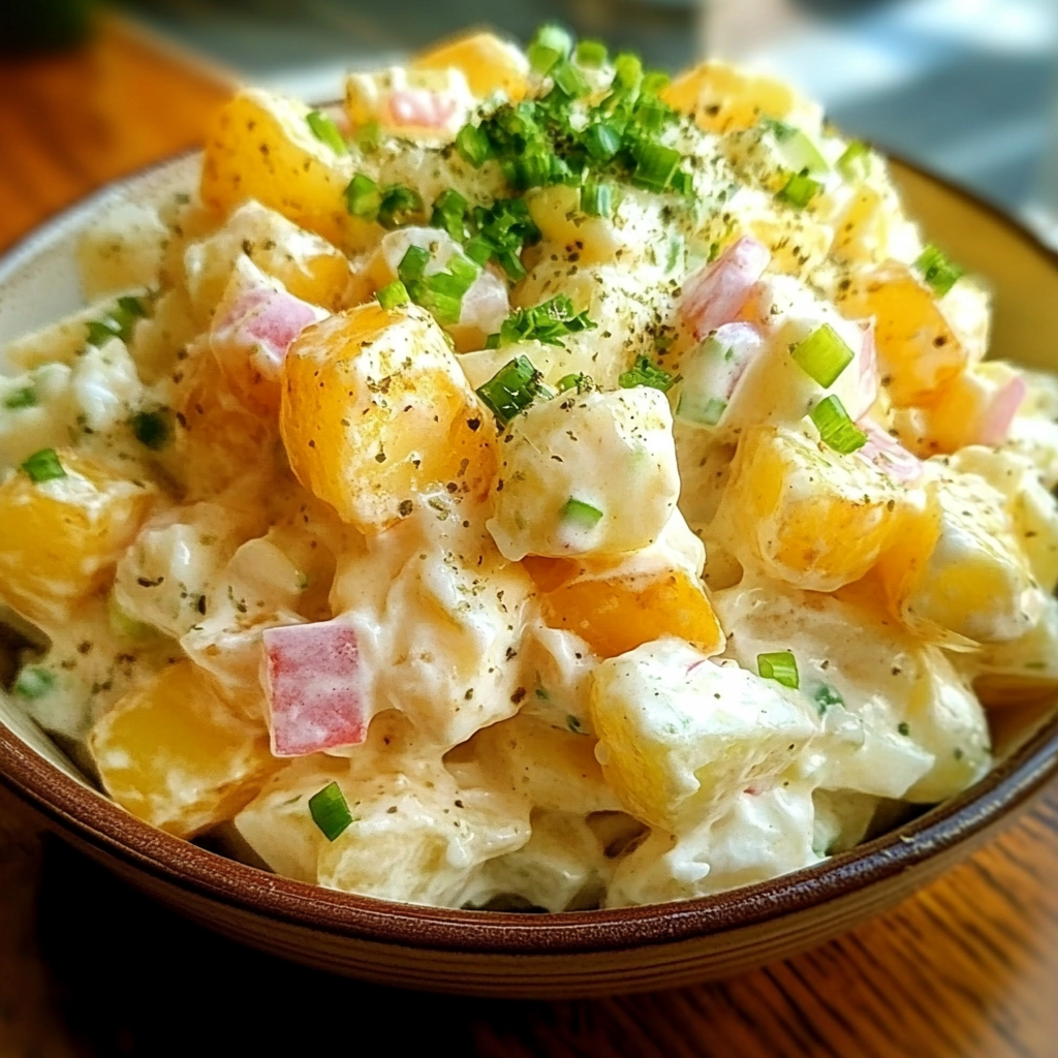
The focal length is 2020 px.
What distance is the green onion garnish near [543, 322] from the camera at? 0.260 meters
Is the yellow potato chunk near [381, 415] more than 0.011 meters wide, edge to edge? Write 1 for yes and 0 for no. 1
Looking at this picture, how long is the green onion garnish near [543, 322]? 0.012 meters
